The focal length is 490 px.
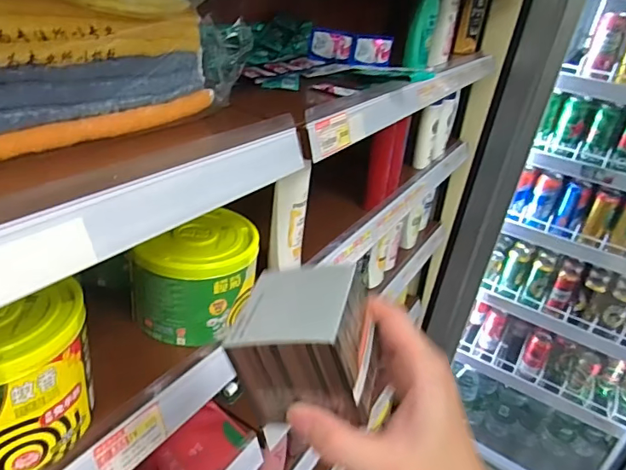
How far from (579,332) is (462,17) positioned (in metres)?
1.102

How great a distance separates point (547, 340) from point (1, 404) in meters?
1.806

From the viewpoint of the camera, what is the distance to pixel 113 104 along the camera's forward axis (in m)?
0.384

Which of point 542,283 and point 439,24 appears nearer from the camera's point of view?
point 439,24

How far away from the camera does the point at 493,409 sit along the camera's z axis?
207.3 centimetres

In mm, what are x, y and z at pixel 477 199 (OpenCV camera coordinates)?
(496, -109, 1486)

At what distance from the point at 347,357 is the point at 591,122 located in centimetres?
139.1

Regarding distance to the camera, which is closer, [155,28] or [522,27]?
[155,28]

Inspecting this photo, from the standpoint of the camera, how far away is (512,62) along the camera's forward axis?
1270 mm

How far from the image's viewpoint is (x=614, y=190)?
55.90 inches

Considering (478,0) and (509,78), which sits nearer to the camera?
(478,0)

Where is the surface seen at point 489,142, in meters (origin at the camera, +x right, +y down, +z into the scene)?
(0.495, -0.262, 1.381)

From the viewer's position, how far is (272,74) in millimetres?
663

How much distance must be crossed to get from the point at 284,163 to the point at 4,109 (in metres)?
0.239

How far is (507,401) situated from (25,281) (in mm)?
2093

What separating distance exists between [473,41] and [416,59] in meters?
0.448

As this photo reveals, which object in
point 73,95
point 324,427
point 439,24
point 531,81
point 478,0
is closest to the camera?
point 324,427

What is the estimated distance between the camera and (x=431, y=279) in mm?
1641

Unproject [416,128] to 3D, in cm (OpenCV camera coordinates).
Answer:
(22.3, -22.9, 105.0)

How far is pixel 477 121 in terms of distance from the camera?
4.466 feet

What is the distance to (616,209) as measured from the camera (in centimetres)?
141.9

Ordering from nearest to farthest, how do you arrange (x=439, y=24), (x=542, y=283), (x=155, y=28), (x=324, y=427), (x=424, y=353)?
(x=324, y=427)
(x=424, y=353)
(x=155, y=28)
(x=439, y=24)
(x=542, y=283)

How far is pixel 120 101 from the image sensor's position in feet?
1.275
